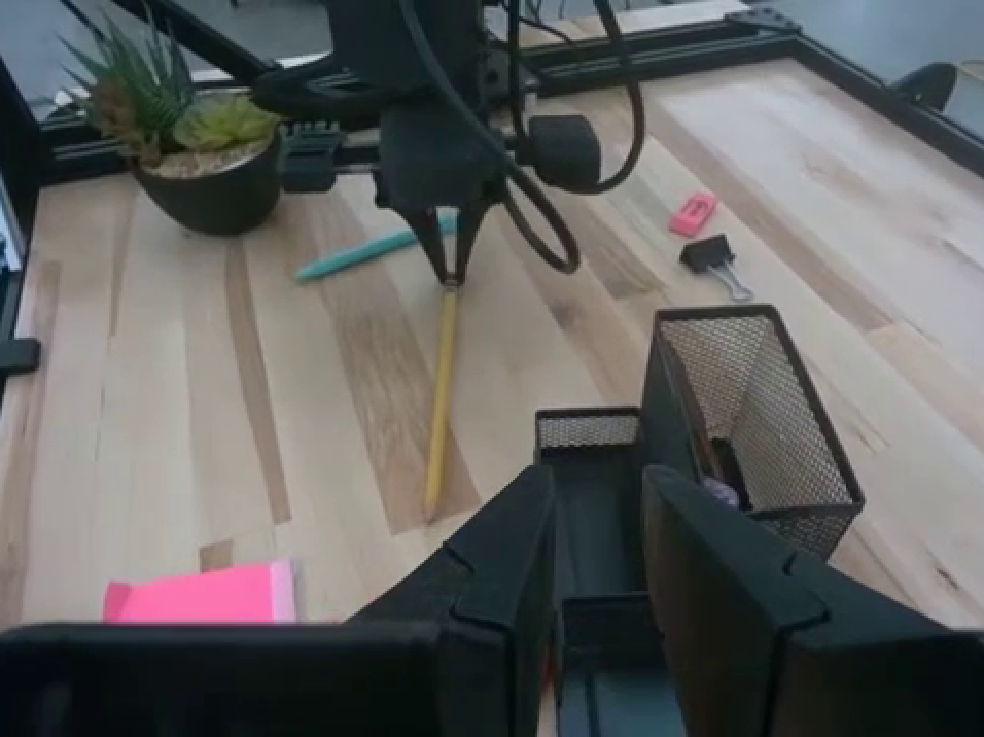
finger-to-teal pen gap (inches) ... 15.4
